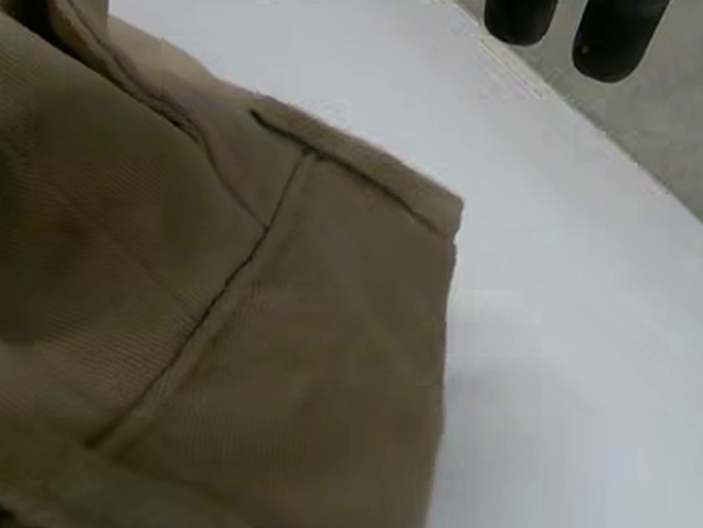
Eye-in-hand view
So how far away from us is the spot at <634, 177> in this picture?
I'd say 56.7 cm.
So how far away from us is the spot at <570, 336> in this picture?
I'd say 31.1 cm.
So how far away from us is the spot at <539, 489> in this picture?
I'd say 22.5 cm.
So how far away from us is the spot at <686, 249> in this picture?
I'd say 49.3 cm.
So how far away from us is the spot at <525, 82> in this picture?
I'd say 61.8 cm.
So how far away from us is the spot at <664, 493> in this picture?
I'd say 25.8 cm.
